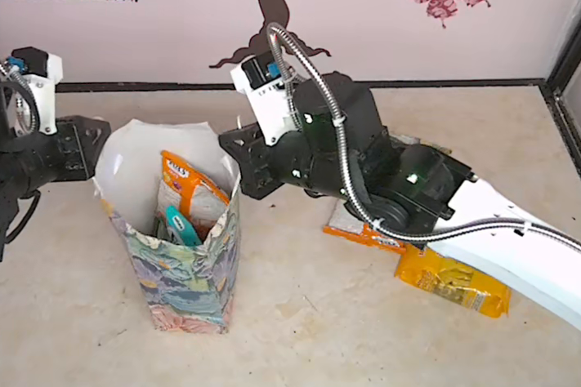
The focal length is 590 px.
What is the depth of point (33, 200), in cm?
62.4
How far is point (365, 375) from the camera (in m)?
0.862
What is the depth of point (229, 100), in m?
1.210
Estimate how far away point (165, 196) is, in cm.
89.4
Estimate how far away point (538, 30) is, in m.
1.216
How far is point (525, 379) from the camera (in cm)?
86.0
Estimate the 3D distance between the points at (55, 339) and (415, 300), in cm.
56.2
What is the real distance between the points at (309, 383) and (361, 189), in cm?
44.9
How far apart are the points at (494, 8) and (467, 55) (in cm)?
11.0
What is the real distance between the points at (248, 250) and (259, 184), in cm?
40.2
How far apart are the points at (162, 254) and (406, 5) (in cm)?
72.1
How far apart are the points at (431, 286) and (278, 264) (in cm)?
24.3
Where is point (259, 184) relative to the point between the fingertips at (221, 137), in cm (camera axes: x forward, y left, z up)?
-8.5, -4.4, -4.9
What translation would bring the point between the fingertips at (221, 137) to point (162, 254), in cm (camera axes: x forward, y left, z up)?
0.4, 7.2, -14.1
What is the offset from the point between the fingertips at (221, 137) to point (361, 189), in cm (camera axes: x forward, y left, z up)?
-17.3, -13.5, -4.8
